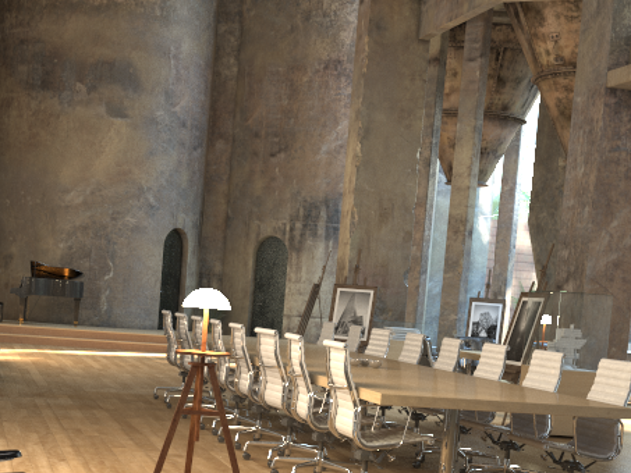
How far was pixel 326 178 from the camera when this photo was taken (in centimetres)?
2757

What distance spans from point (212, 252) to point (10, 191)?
499 cm

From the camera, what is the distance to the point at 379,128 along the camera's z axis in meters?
21.0

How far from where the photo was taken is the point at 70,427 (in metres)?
10.4

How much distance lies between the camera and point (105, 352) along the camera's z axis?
22.3 meters

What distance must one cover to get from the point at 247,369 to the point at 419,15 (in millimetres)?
12271

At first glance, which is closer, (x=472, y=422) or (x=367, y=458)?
(x=367, y=458)

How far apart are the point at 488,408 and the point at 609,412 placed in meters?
0.77

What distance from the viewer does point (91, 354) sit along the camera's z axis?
21.5m

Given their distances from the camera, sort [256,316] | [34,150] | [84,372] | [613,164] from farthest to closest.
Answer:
[256,316], [34,150], [84,372], [613,164]

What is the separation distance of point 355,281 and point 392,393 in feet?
39.8

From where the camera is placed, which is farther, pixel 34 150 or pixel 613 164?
pixel 34 150

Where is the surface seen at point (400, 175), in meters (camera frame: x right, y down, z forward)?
(1.39, -0.98, 21.06)

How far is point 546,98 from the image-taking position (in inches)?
769

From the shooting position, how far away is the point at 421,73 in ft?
69.6

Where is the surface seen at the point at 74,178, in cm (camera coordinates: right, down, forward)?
(-512, -124, 2600)

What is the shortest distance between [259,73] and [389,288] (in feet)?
29.6

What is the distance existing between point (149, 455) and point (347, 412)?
211 centimetres

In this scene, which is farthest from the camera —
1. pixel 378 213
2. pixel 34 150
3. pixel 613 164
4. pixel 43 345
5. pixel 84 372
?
pixel 34 150

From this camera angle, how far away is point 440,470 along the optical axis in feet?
26.5

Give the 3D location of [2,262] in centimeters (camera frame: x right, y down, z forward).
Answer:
(-684, 53, 2639)

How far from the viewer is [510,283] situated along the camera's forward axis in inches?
1013

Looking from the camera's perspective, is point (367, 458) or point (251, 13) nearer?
point (367, 458)
